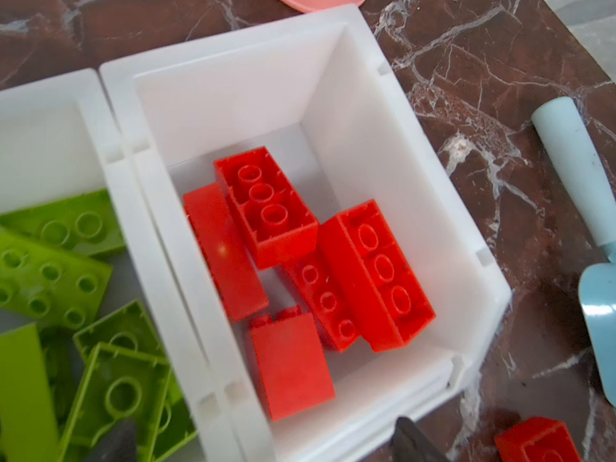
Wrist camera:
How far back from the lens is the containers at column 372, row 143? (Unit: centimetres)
18.2cm
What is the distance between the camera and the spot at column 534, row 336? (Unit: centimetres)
24.9cm
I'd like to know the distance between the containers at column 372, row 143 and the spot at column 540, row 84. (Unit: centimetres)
21.7cm
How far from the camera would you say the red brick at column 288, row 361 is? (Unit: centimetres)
16.3cm
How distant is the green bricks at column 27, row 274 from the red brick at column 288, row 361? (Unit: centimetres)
12.4cm
